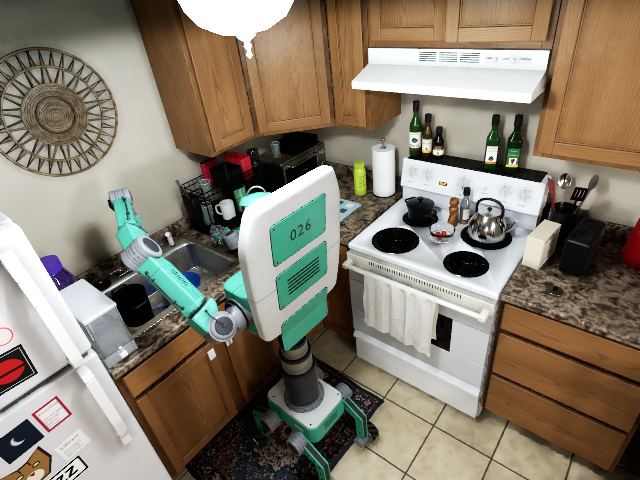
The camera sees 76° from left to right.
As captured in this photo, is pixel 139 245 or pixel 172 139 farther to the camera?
pixel 172 139

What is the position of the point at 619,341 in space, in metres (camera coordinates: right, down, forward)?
(1.061, 0.360, 1.446)

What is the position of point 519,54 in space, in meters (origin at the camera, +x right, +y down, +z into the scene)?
(0.729, -0.677, 1.491)

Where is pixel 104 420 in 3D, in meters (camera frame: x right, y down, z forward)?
(-0.747, 0.626, 1.416)

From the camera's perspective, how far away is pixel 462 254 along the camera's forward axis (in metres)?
1.906

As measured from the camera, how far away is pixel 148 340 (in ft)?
5.421

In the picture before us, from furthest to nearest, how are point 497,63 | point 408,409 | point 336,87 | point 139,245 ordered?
point 408,409
point 336,87
point 497,63
point 139,245

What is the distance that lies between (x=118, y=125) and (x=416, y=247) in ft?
5.030

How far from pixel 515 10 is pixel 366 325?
1620 millimetres

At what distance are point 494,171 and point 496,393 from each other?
1.079m

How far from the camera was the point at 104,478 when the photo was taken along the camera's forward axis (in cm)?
148.5

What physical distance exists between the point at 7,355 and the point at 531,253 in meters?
1.882

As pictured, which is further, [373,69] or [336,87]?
[336,87]

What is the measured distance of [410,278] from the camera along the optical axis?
1.908 meters

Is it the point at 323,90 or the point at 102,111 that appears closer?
the point at 102,111

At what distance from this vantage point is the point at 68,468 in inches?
53.44

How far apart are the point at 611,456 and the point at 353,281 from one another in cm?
134.7

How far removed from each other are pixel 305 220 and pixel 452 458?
1.524 meters

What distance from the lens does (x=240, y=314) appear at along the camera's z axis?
1.426 m

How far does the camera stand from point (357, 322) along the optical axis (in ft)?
7.737

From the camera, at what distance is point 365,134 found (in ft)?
8.173

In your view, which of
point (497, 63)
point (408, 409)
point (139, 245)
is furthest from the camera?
point (408, 409)

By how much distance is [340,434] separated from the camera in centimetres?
219.0
